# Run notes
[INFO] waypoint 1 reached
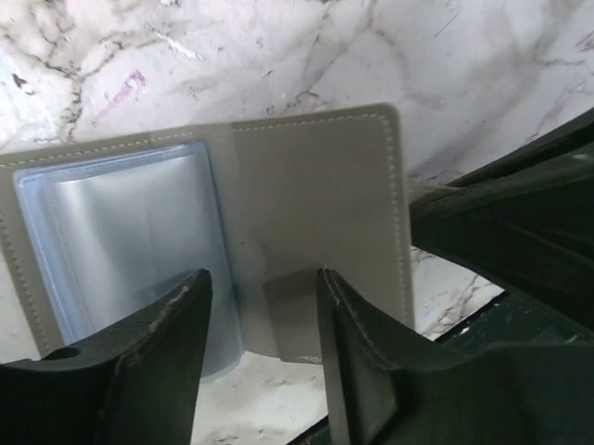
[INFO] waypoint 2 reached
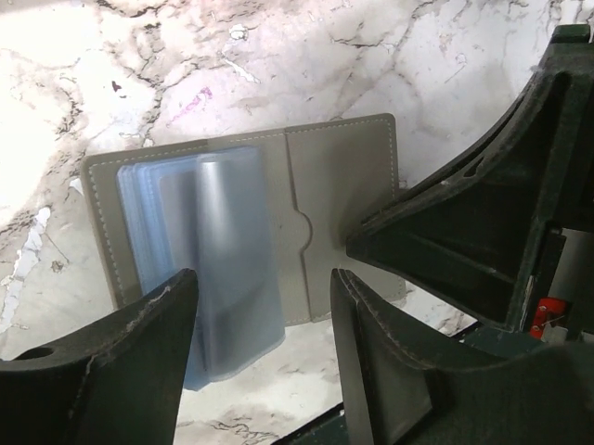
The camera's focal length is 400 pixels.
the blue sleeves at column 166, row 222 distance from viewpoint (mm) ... 158
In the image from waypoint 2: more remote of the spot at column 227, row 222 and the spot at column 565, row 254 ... spot at column 227, row 222
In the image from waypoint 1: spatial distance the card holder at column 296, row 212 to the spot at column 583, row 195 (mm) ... 89
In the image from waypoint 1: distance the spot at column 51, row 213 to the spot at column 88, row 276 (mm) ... 24
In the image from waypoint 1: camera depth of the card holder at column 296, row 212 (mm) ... 149
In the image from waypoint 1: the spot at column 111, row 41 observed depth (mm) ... 145
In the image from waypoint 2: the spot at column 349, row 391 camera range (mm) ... 113
